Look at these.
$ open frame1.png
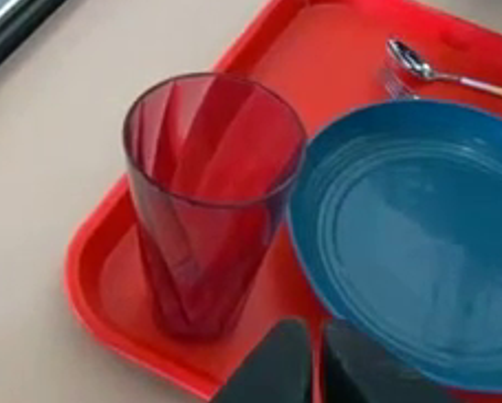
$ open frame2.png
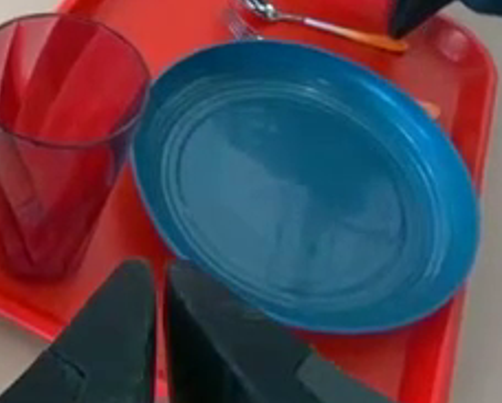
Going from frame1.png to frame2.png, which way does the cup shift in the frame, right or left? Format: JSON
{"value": "left"}
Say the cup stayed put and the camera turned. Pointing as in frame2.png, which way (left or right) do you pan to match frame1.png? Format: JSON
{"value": "left"}
